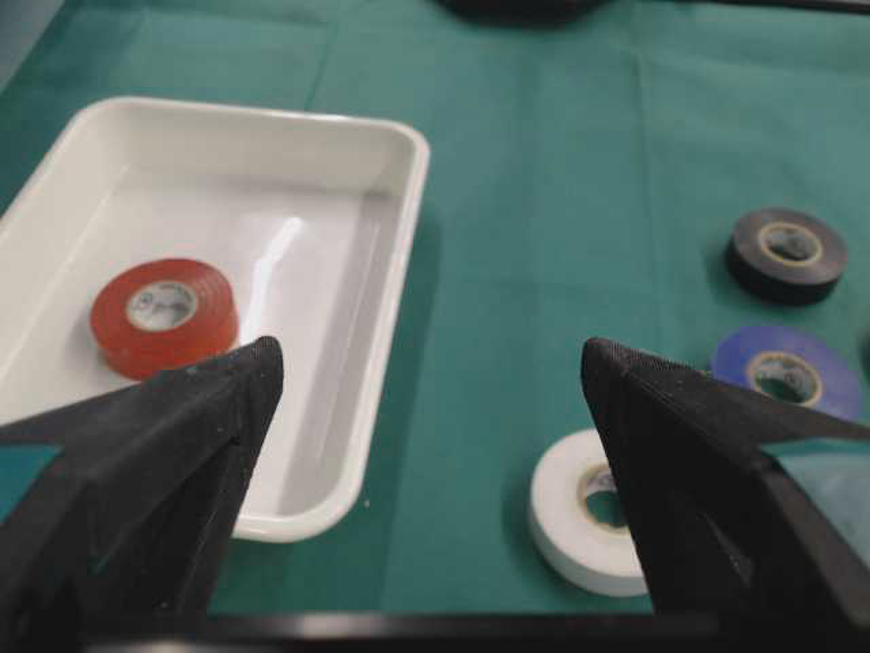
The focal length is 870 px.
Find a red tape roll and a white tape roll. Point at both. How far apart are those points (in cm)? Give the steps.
Red tape roll: pixel (161, 316), depth ≈ 45.2 cm
White tape roll: pixel (593, 551), depth ≈ 37.0 cm
Offset in the image plane ≈ 23.3 cm
Depth offset = 45.2 − 37.0 = 8.2 cm
Straight-line distance = √(offset in the image plane² + depth offset²) = √(23.3² + 8.2²) = 24.7 cm
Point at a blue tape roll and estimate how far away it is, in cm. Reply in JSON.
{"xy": [759, 359], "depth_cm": 44.6}
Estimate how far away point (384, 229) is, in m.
0.53
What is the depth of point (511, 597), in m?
0.38
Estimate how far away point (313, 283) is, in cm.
50.1
